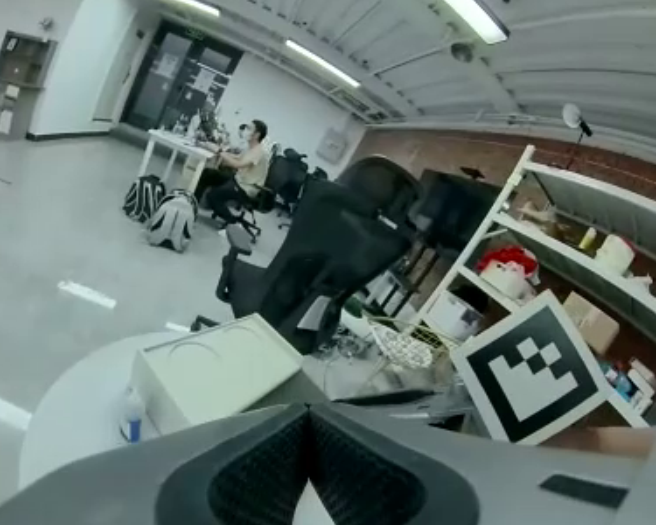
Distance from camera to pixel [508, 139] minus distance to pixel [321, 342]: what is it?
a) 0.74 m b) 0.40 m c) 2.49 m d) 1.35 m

d)

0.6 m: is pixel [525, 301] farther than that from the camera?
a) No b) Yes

b)

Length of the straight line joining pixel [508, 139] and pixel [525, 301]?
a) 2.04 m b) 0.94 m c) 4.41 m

a)

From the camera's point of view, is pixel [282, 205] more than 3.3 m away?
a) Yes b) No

a)

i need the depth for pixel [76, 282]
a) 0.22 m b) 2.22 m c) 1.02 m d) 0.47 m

c)

